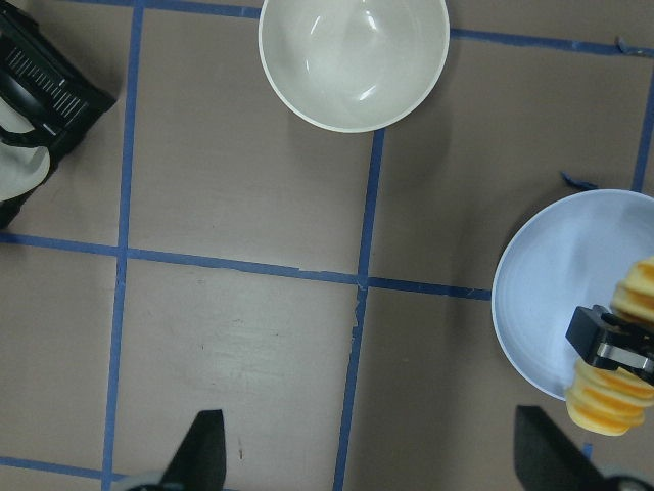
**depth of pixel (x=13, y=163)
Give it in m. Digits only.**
0.428

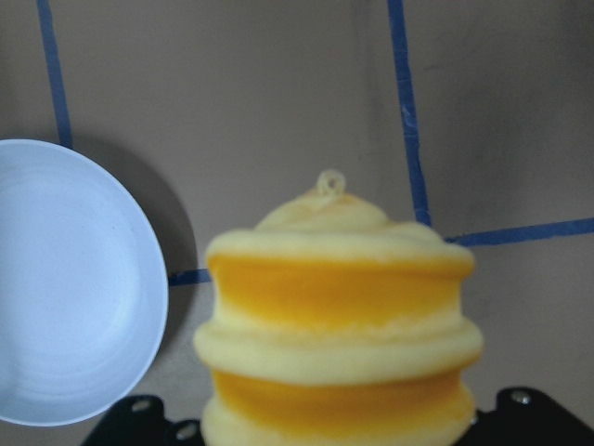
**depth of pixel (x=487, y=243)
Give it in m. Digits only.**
0.298

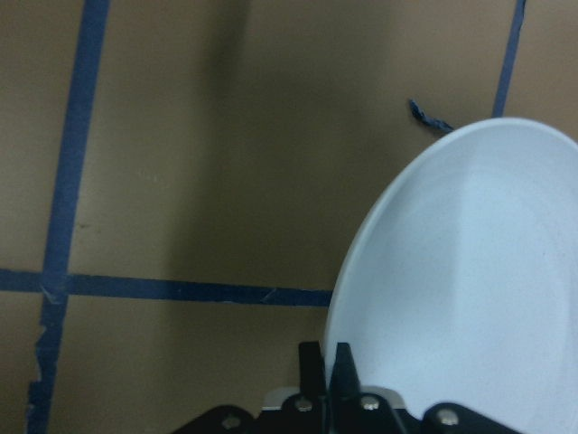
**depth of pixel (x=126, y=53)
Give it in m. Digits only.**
0.188

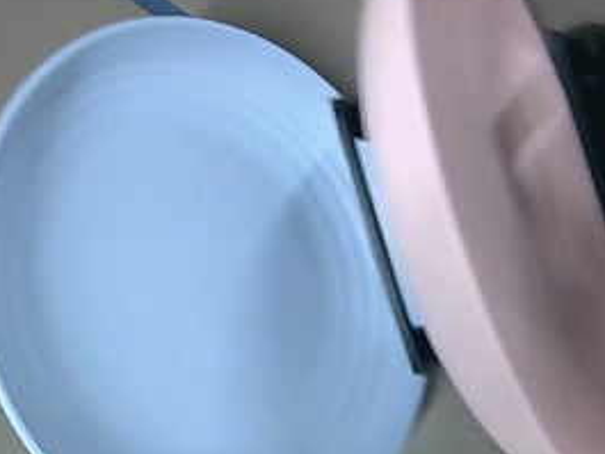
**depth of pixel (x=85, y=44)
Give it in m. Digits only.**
0.376

